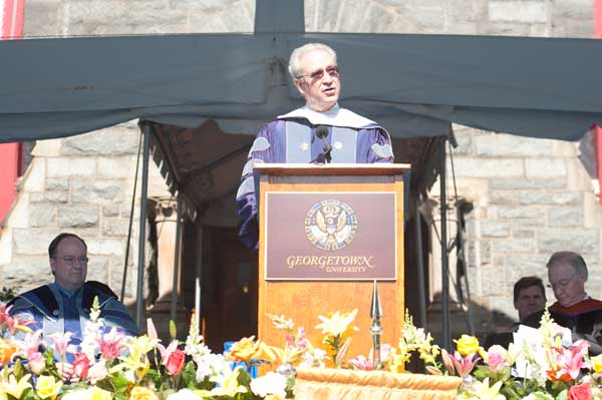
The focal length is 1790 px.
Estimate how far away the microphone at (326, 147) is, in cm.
644.2
